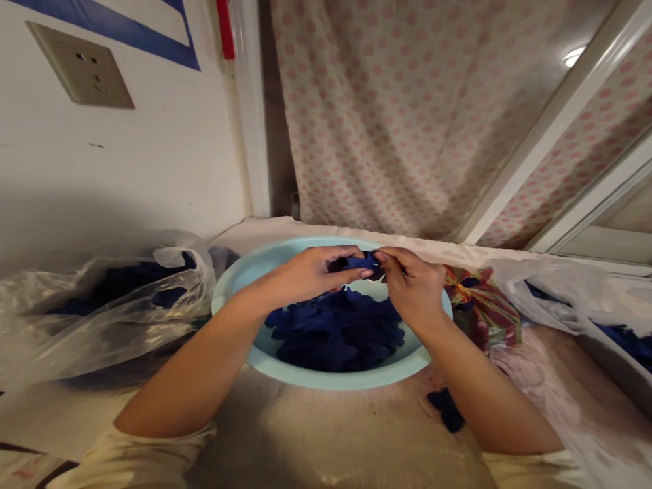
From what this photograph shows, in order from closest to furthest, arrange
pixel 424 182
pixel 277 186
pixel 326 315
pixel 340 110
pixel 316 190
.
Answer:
pixel 326 315
pixel 340 110
pixel 424 182
pixel 316 190
pixel 277 186

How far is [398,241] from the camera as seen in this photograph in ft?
2.379

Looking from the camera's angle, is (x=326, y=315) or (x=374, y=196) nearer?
(x=326, y=315)

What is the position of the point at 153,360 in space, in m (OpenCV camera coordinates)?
(-0.208, 0.187, 0.272)

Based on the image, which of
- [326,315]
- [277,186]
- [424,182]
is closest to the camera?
[326,315]

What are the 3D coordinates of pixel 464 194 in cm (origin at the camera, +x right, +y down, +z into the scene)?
(51.1, -24.6, 75.2)

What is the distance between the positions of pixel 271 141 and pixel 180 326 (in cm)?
82.4

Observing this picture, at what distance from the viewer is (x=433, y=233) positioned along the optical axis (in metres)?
0.932

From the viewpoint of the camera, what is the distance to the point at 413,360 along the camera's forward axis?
0.231m

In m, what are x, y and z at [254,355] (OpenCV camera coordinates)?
(-0.075, 0.155, 0.229)

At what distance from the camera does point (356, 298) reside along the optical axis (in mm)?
411

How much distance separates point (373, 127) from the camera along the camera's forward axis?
0.675 metres

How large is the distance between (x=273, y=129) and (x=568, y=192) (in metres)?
1.079

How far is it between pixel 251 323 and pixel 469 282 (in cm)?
46.0

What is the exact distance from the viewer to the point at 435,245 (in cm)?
72.2

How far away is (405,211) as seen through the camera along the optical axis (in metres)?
0.870

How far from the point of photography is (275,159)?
0.853 metres

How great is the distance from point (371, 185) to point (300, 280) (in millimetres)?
676

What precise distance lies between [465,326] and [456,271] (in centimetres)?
15.6

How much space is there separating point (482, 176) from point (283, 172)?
727mm

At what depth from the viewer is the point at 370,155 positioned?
0.721m

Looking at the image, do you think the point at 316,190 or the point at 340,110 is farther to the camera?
the point at 316,190
